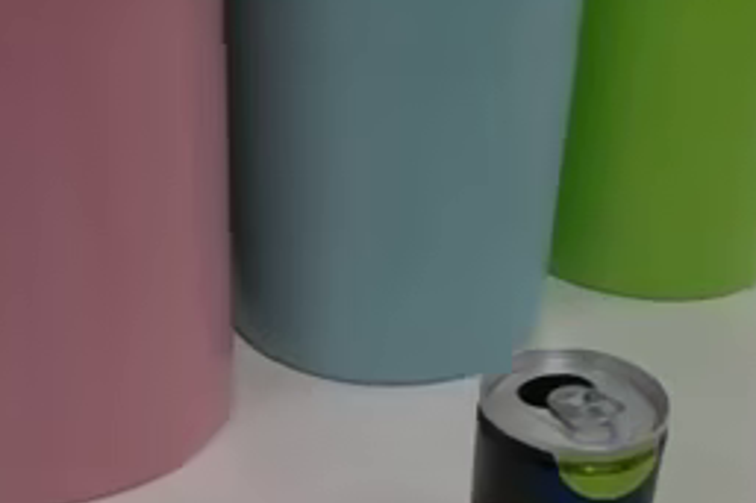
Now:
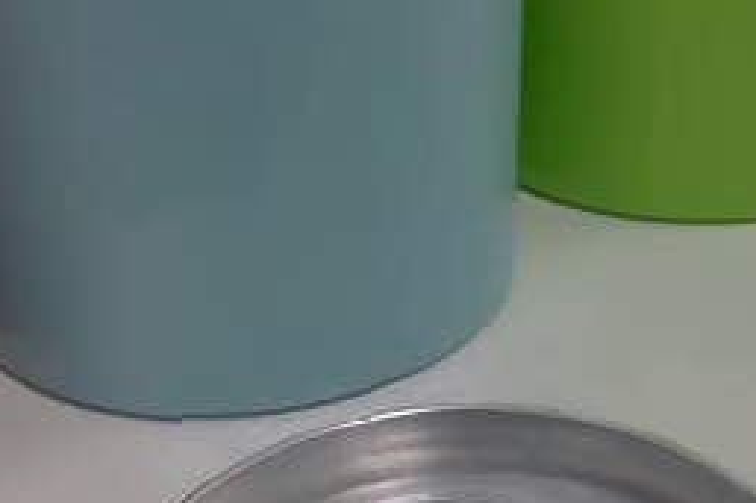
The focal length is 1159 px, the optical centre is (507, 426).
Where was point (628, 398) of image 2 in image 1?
hidden
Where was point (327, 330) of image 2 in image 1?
[451, 343]
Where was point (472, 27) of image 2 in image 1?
[538, 192]
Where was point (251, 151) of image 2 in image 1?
[429, 249]
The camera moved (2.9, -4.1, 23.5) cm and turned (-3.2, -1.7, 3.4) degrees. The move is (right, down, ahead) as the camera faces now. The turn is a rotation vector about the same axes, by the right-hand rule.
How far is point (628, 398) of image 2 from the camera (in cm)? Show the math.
Same point in image 1: hidden, so can't triangulate
Depth ≈ 28.1 cm
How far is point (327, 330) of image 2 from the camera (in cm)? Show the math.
Same point in image 1: (451, 343)
Lens distortion: small
Corrected for the turn = (451, 343) rotated by (3.2, 1.7, -3.4) degrees = (478, 280)
Disparity in x = 478 - 327 = 151 px
Pixels from centre = 478 - 507 = -29 px
Depth = (focal length · move right - pixels from centre · move ahead) / disparity = (1159 · 2.9 - (-29) · 23.5) / 151 = (3361.1 - (-681.5)) / 151 = 4042.6 / 151 = 26.8 cm
